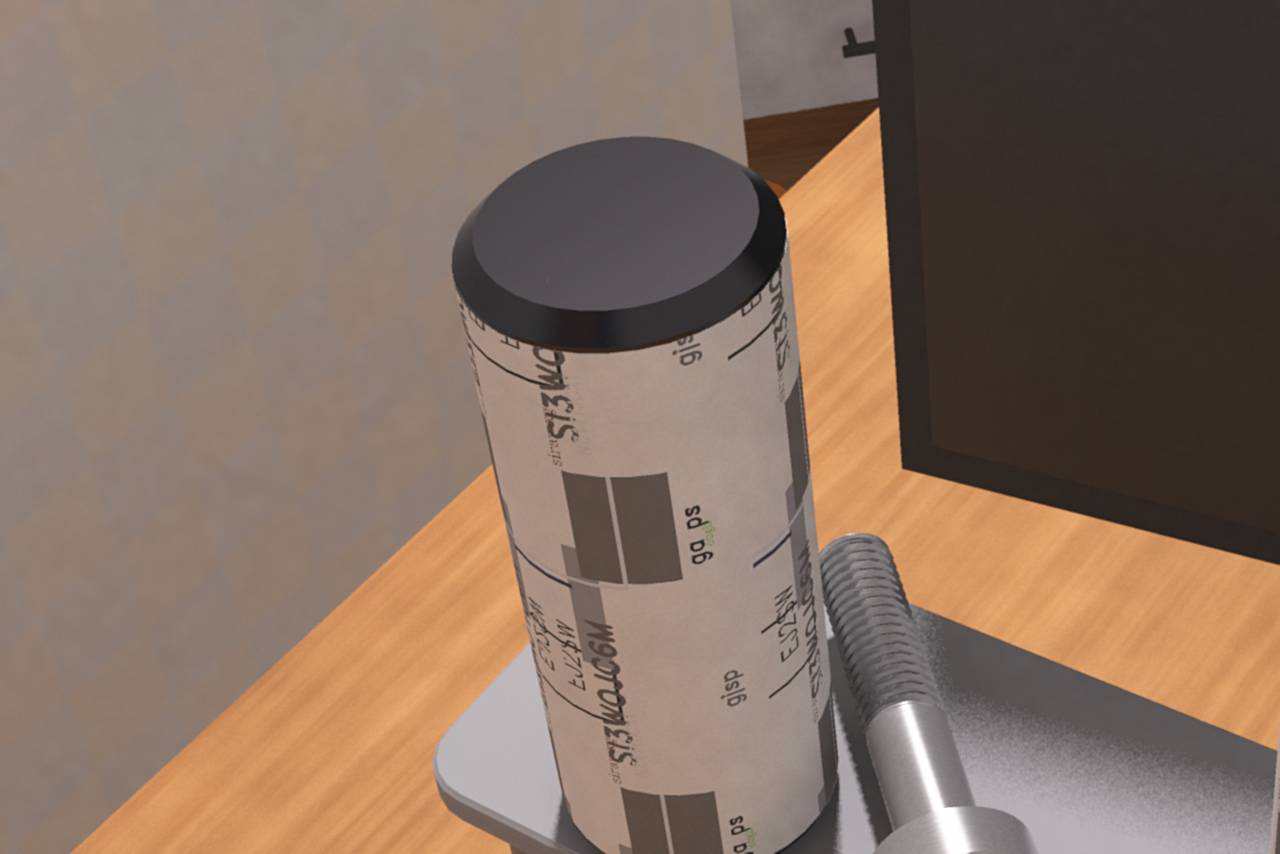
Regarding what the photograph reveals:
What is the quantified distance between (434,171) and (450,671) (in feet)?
1.486

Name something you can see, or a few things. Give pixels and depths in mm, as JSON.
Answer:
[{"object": "bolt", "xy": [905, 711], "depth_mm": 448}]

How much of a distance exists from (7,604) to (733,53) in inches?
20.01

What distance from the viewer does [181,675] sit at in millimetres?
1112

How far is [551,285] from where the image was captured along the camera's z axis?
14.66 inches

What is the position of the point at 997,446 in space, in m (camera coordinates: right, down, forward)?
(0.087, 0.005, 0.596)

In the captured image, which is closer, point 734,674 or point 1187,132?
point 734,674

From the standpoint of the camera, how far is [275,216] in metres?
1.059

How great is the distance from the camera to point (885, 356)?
81.2 cm

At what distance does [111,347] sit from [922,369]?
0.502m

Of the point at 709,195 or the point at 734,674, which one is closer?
the point at 709,195

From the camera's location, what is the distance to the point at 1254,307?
1.746 ft

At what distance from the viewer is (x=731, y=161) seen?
1.284ft

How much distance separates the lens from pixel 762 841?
1.462 feet

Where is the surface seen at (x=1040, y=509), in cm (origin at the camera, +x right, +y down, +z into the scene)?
(12.2, 2.5, 74.9)

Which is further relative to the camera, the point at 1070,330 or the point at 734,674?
the point at 1070,330

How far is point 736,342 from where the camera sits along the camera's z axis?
1.226 feet

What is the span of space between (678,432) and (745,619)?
0.046 metres
